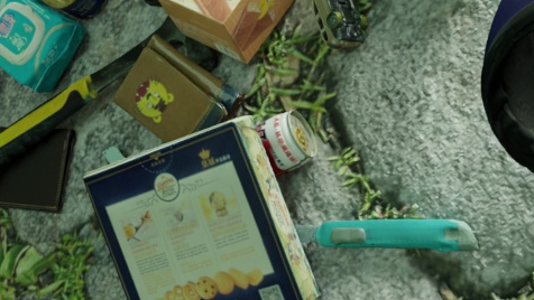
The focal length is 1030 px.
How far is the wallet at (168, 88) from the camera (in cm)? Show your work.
Opposite edges: (140, 52), (228, 116)
Physical size ≈ 11.1 cm
Size in the image = √((228 − 140)² + (116 − 52)²) = 109 px
Distance = focal length × physical size ÷ size in the image = 1030 × 11.1 ÷ 109 = 104.9 cm
